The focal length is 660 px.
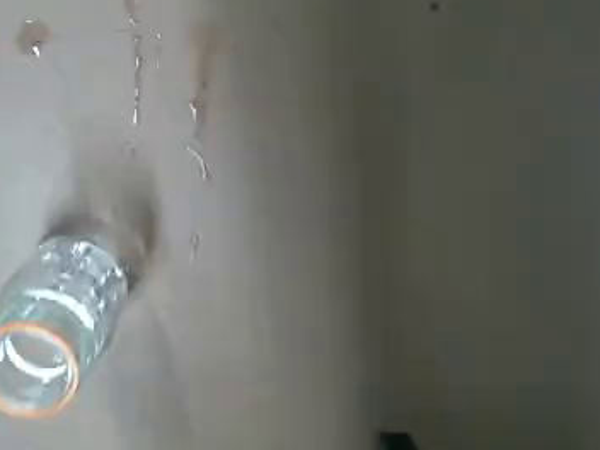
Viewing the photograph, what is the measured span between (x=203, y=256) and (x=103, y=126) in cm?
8.2

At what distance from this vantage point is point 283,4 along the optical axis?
11.97 inches

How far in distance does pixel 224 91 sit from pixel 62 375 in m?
0.149

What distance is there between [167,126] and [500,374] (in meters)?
0.224

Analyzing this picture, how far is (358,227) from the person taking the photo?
1.119 ft

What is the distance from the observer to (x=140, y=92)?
309 millimetres

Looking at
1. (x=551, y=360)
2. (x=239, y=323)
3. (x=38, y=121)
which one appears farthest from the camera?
(x=551, y=360)

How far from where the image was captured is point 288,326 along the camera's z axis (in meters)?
0.354

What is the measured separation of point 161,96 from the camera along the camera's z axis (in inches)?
12.22

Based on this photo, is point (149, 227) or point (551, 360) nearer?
point (149, 227)

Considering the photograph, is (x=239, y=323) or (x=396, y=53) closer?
(x=396, y=53)

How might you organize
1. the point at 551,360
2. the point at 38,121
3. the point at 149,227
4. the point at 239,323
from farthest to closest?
the point at 551,360
the point at 239,323
the point at 149,227
the point at 38,121

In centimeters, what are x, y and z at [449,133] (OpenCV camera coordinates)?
(7.1, -4.4, 33.1)

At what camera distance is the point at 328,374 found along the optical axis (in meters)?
0.366

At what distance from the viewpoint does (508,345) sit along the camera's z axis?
0.371 meters

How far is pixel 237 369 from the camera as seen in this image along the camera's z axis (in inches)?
14.15

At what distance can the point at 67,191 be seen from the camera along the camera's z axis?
1.049ft

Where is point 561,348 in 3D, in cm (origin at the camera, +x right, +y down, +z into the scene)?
(14.0, 6.7, 37.5)

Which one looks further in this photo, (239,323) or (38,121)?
(239,323)

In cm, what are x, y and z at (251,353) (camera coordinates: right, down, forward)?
(-2.7, 7.0, 35.7)

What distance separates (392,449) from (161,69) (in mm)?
225

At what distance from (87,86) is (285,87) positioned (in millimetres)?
94

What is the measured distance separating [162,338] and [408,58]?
0.619 ft
